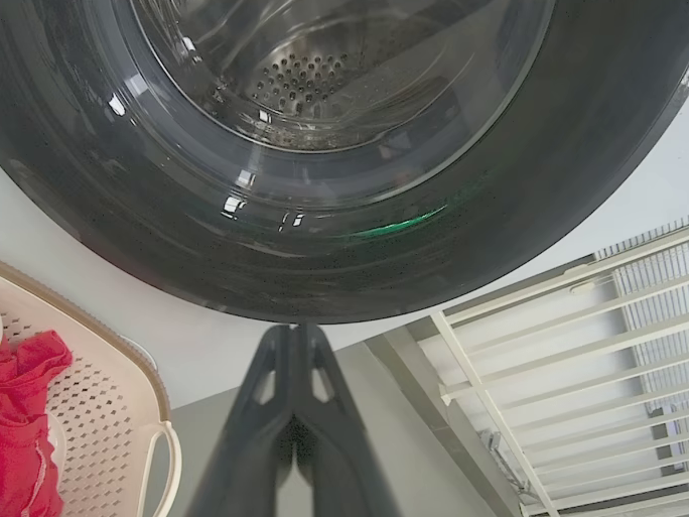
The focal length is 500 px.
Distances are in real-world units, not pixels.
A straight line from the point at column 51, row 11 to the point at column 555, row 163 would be 34.3 cm long.
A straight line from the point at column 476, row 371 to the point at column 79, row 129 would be 172.6 cm long.
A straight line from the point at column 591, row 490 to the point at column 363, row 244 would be 258.9 cm long.
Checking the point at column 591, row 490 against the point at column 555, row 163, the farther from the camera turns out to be the point at column 591, row 490.
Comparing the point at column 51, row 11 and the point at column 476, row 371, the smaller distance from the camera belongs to the point at column 51, row 11.
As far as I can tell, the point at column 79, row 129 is 32.5 cm from the camera.
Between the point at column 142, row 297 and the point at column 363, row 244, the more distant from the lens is the point at column 142, row 297.
